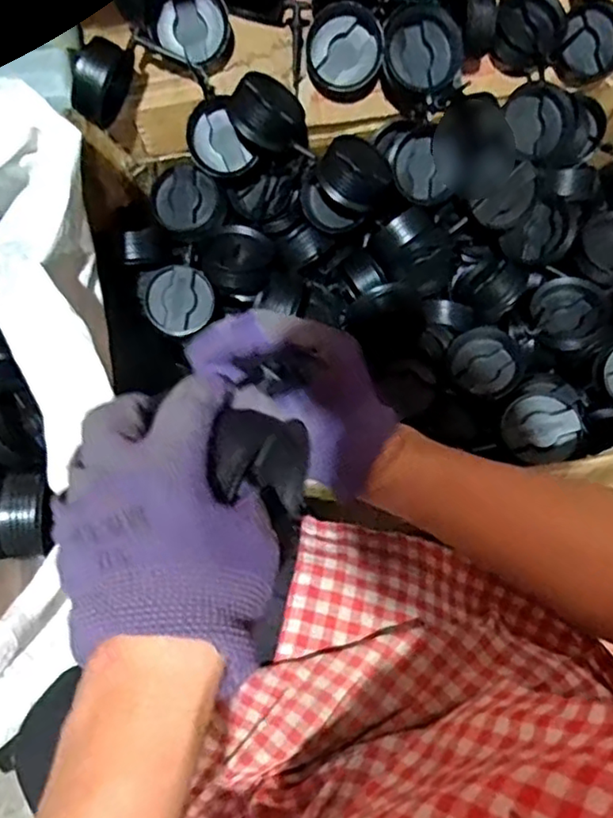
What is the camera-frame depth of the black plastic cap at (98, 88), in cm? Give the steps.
Edges: (101, 37), (102, 130)
Actual size across the line of sight ≈ 8.7 cm
Size in the image = √((102 - 101)² + (130 - 37)²) = 93 px
Focal length ≈ 630 px
Distance from the camera = focal length · actual size / size in the image = 630 · 8.7 / 93 = 58.9 cm
